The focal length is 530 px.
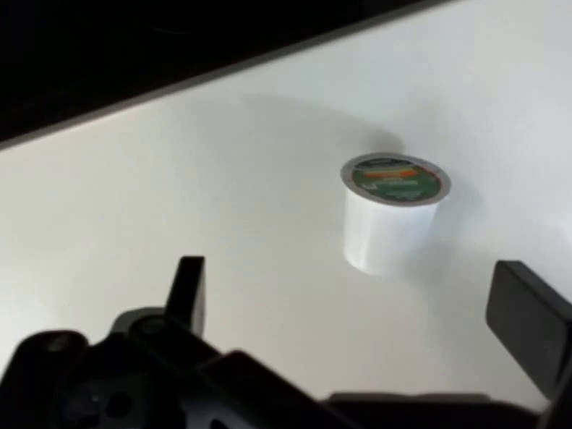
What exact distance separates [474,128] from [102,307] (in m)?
0.226

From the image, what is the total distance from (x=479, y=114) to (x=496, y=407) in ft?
0.630

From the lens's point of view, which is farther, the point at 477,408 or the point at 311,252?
the point at 311,252

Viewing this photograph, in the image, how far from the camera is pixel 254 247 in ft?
0.954

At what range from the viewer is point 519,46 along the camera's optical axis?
0.817 ft

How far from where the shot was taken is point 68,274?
0.297m

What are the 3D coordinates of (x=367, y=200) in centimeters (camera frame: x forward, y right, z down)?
(23.4, 3.5, -0.6)

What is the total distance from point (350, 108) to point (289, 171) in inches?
1.71

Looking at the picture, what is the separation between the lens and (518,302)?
14.7cm

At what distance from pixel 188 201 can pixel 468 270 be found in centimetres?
15.6

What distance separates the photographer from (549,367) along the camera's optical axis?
0.134 meters

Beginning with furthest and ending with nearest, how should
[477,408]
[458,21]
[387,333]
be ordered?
[387,333] > [458,21] > [477,408]

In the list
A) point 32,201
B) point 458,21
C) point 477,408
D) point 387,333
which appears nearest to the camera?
point 477,408

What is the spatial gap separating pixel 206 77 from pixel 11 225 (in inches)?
5.41

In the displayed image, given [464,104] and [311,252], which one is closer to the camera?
[464,104]

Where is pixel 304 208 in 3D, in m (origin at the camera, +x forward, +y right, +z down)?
(0.282, 0.009, -0.003)

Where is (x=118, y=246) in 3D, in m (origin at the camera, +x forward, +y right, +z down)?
(0.290, -0.094, 0.018)

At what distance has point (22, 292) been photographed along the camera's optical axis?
0.991 ft

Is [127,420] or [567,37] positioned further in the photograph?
[567,37]

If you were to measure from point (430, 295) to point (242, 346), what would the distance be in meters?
0.113

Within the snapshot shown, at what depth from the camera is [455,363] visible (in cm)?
32.1

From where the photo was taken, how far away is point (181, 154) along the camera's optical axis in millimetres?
269

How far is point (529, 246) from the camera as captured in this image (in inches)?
11.42
